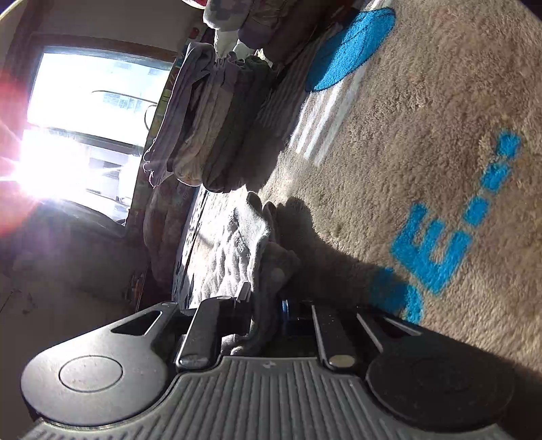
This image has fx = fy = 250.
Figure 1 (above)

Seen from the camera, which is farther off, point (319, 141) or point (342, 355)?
Point (319, 141), I'd say.
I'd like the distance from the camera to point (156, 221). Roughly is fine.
Estimated at 143 cm.
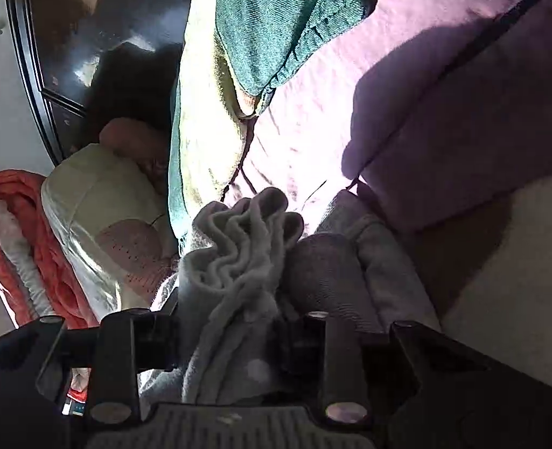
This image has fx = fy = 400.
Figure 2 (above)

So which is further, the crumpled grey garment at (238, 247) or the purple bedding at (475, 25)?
The crumpled grey garment is further away.
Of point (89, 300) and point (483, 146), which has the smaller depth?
Point (483, 146) is closer.
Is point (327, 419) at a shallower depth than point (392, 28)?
Yes.
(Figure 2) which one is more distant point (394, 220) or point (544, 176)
Point (394, 220) is further away.
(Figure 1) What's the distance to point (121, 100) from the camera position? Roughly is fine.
That's 143 cm.
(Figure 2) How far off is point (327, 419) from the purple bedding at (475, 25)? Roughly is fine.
Best guess: 9 cm.
